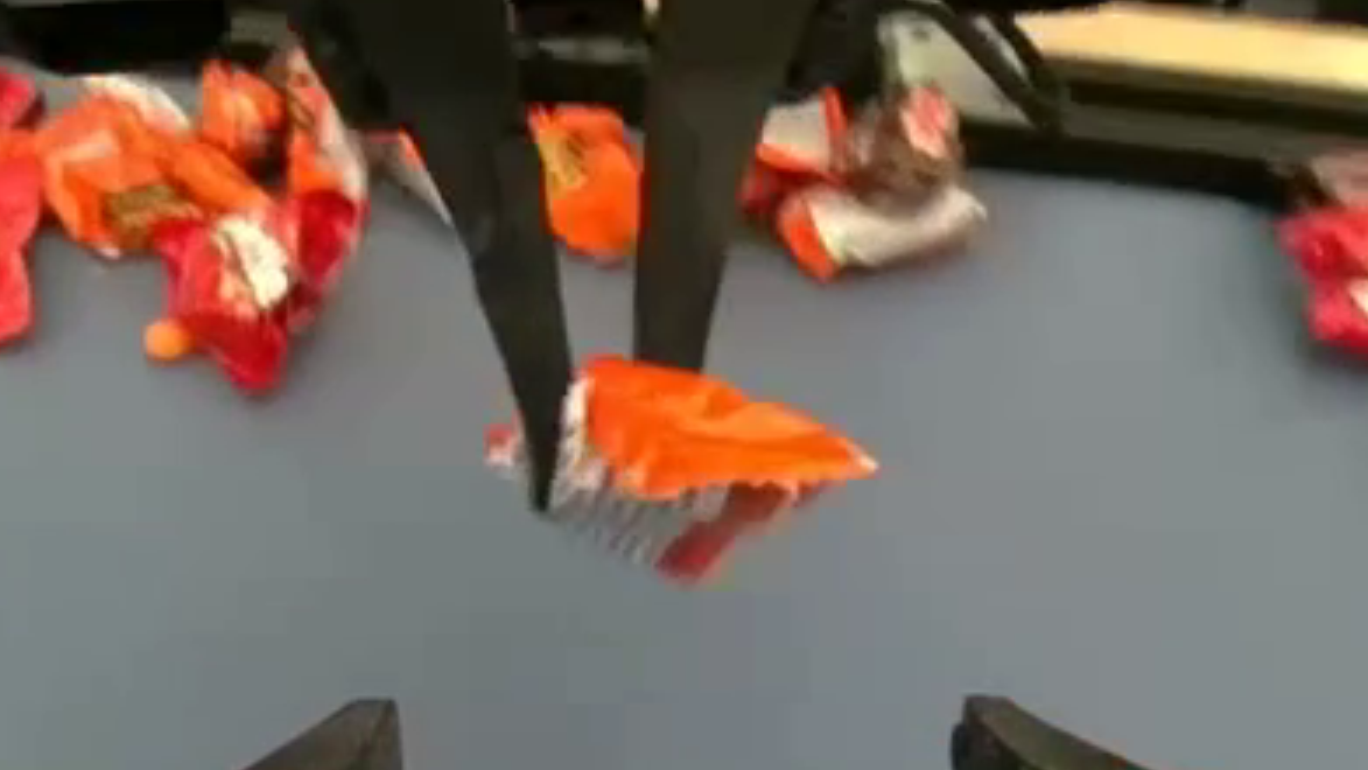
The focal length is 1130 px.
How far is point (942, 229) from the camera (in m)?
0.379
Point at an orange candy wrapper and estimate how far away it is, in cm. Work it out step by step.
Location: (694, 460)
Edges: (666, 576), (737, 393)
Span in the image = √((737 - 666)² + (576 - 393)²) = 196 px
Physical span ≈ 2.3 cm
Distance = focal length · physical span / span in the image = 1130 · 2.3 / 196 = 13.3 cm
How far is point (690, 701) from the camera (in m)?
0.261
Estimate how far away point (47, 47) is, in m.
0.179
